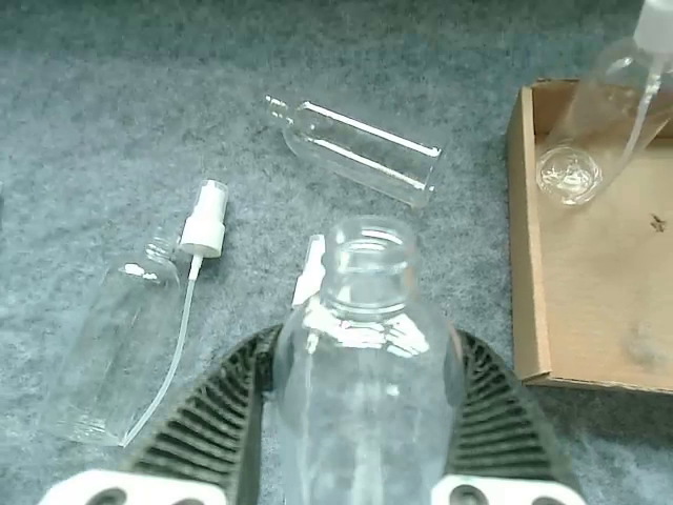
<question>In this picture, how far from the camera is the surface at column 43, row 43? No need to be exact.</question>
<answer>35 cm</answer>
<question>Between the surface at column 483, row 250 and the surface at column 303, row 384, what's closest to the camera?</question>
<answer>the surface at column 303, row 384</answer>
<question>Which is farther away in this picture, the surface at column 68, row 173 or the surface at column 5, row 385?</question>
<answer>the surface at column 68, row 173</answer>
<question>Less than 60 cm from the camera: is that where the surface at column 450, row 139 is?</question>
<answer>yes</answer>
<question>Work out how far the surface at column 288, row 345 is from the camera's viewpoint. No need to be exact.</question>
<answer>12 cm</answer>
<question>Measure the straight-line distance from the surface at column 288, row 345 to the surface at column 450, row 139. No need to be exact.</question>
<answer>22 cm</answer>
